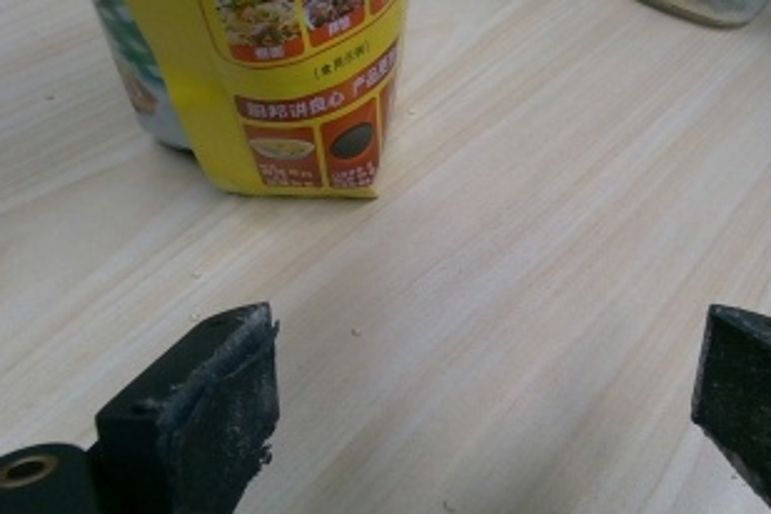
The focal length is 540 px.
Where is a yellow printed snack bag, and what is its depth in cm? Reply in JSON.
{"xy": [275, 66], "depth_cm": 11.0}
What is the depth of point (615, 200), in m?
0.176
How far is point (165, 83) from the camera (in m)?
0.122
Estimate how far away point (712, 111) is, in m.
0.204
